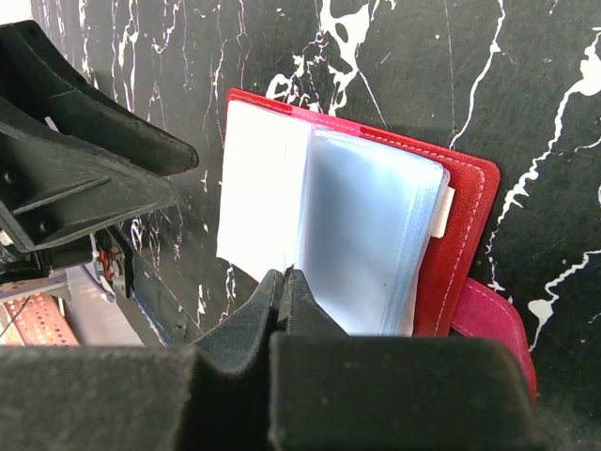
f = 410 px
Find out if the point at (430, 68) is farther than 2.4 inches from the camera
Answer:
yes
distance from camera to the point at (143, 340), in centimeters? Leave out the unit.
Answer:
47.2
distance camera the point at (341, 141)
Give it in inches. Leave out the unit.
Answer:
6.6
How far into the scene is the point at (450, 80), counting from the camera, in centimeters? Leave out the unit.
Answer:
13.5
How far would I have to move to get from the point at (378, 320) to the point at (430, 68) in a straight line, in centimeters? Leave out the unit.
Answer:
9.6
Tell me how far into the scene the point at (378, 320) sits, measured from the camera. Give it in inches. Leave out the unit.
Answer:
6.4
